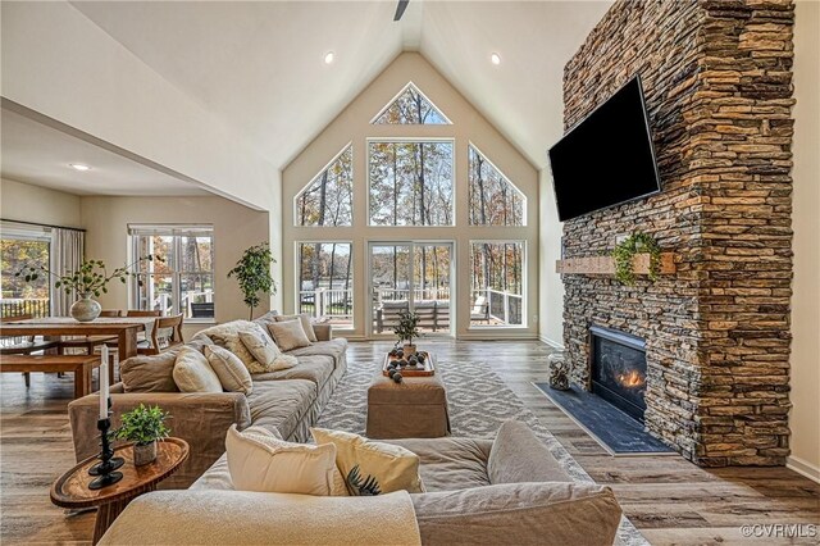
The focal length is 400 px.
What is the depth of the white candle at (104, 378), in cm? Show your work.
Opposite edges: (104, 346), (104, 418)
Real size ≈ 30.8 cm
Size in the image = 418 - 346 = 72 px
Depth = focal length * real size / size in the image = 400 * 30.8 / 72 = 171.1 cm
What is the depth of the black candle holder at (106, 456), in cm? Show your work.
Opposite edges: (110, 398), (95, 490)
Real size ≈ 39.1 cm
Size in the image = sqrt((110 - 95)^2 + (490 - 398)^2) = 93 px
Depth = focal length * real size / size in the image = 400 * 39.1 / 93 = 168.2 cm
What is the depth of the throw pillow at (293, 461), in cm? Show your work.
Opposite edges: (226, 458), (337, 465)
Real size ≈ 35.1 cm
Size in the image = sqrt((337 - 226)^2 + (465 - 458)^2) = 111 px
Depth = focal length * real size / size in the image = 400 * 35.1 / 111 = 126.5 cm
